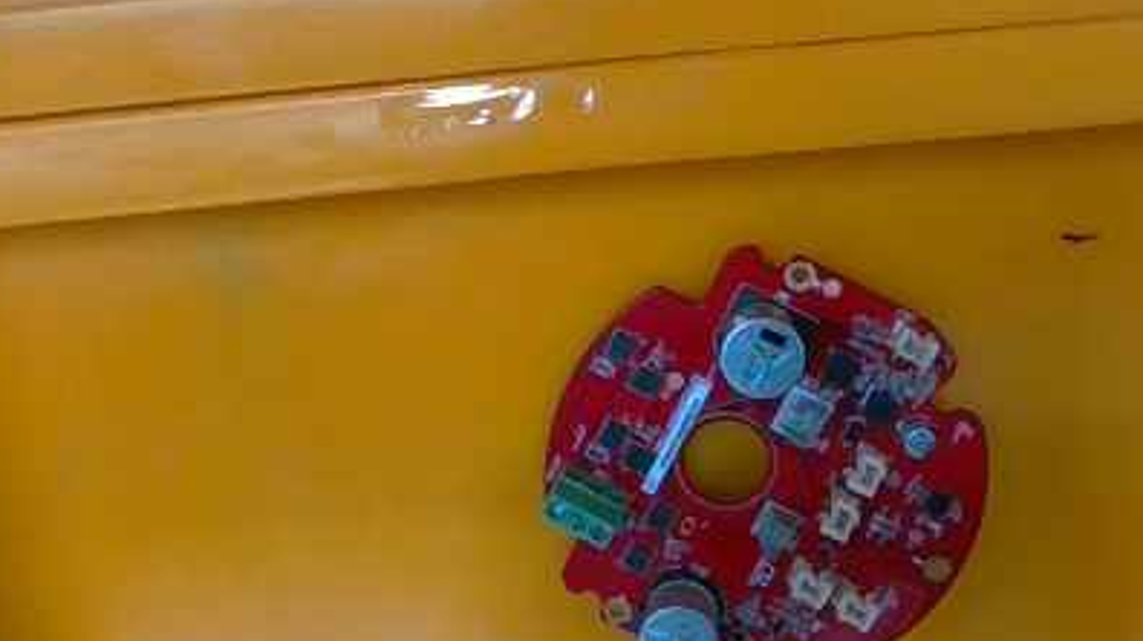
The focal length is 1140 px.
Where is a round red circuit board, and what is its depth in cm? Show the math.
Pixel: (864, 506)
Endpoints: (608, 326), (920, 617)
Apparent size = √((920 - 608)² + (617 - 326)²) = 427 px
Real size ≈ 9.1 cm
Depth = focal length · real size / apparent size = 1140 · 9.1 / 427 = 24.3 cm
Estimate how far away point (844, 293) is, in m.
0.229
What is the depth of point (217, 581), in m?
0.257
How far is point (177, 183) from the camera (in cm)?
16.6
